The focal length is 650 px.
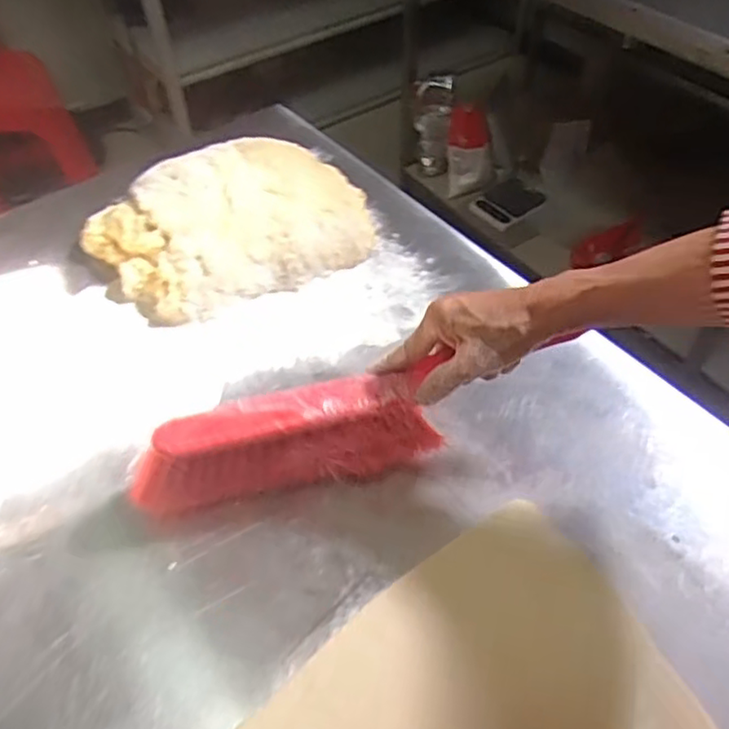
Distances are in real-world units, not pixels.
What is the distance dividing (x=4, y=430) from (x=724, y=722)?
672 millimetres

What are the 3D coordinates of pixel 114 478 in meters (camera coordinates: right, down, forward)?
(-0.223, 0.102, 0.584)

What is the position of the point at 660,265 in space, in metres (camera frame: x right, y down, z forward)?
(0.192, -0.064, 0.425)

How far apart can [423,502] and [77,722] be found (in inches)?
11.86

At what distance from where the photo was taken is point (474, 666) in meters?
0.47

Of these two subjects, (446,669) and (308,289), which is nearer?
(446,669)

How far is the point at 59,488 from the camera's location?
582mm

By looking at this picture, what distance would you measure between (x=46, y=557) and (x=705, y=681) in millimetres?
508

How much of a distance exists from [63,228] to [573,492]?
2.252 feet

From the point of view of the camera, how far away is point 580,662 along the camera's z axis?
0.46 meters

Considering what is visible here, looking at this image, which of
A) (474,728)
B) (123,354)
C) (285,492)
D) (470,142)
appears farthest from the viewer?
(470,142)

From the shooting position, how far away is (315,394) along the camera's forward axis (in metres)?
0.53

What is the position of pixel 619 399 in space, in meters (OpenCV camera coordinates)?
(0.248, 0.035, 0.637)

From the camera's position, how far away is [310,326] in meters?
0.68

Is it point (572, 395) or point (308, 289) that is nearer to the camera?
point (572, 395)

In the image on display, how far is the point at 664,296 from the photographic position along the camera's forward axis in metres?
0.42

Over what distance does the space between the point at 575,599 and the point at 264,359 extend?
0.36 m

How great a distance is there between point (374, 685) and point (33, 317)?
20.91 inches

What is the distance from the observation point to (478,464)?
1.904 ft

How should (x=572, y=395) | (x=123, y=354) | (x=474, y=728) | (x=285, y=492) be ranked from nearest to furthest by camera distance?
1. (x=474, y=728)
2. (x=285, y=492)
3. (x=572, y=395)
4. (x=123, y=354)

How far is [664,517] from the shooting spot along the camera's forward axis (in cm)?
54.3

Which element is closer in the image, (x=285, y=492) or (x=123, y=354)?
(x=285, y=492)

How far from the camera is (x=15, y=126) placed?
6.091 ft
